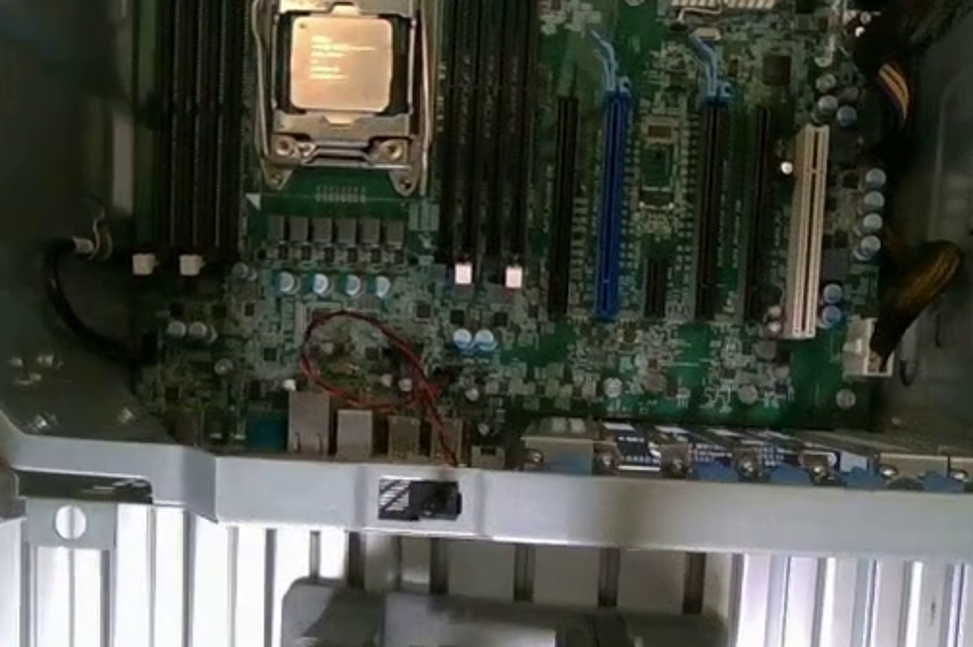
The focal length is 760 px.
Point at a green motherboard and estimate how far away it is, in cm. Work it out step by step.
Position in the image: (528, 162)
Edges: (139, 205), (881, 205)
Span in pixels = 881 - 139 = 742 px
True span ≈ 31.8 cm
Depth = focal length * true span / span in pixels = 760 * 31.8 / 742 = 32.6 cm
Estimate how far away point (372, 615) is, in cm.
35.1
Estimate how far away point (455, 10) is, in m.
0.32
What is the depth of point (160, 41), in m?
0.32
